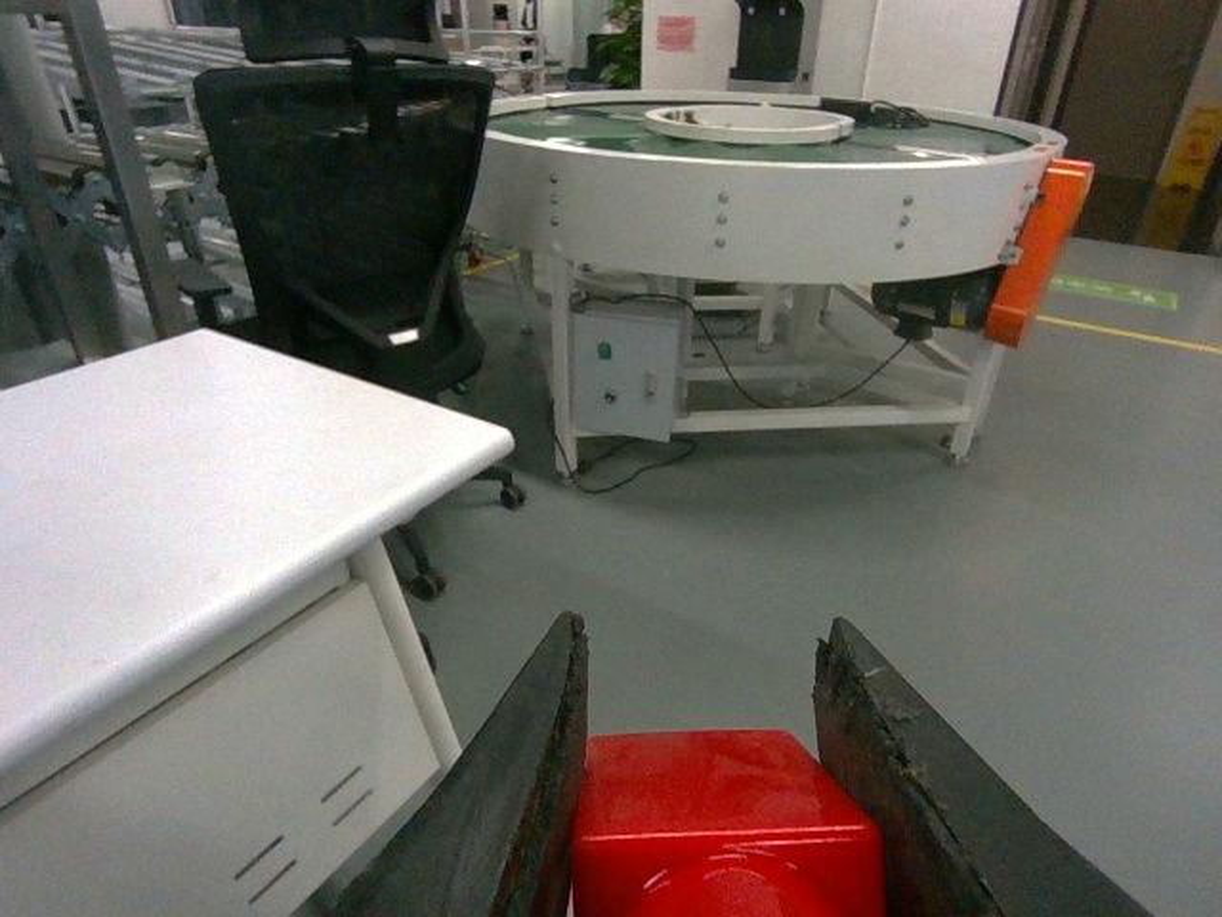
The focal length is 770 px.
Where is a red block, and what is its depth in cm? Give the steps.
Pixel: (726, 824)
Opposite edges: (577, 823), (873, 823)
Span in the image = 873 - 577 = 296 px
True span ≈ 3.1 cm
Depth = focal length · true span / span in the image = 770 · 3.1 / 296 = 8.1 cm
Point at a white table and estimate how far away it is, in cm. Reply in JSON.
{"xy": [174, 497], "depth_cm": 61.7}
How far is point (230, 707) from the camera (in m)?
0.577
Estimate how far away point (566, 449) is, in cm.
206.9
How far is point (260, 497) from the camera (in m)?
0.620
